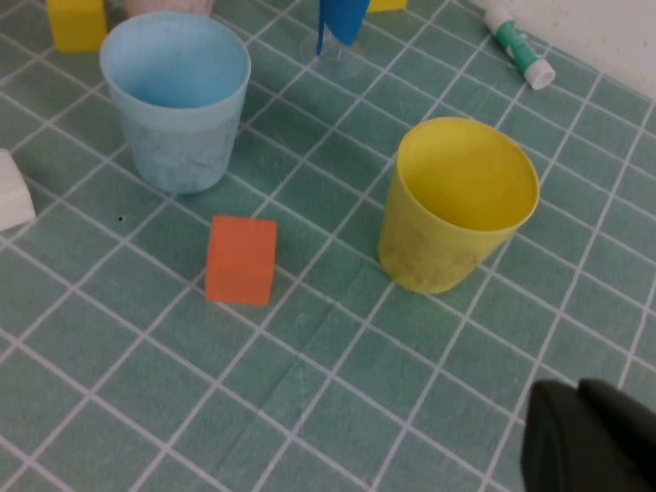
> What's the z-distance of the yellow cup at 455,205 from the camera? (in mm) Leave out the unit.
392
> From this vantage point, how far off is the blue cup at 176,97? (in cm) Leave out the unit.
39.9
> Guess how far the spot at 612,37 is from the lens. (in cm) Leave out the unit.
53.4
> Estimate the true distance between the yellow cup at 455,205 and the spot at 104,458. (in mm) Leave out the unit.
247
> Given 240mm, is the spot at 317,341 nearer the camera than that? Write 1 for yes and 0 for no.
0
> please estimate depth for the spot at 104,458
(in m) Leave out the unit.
0.304
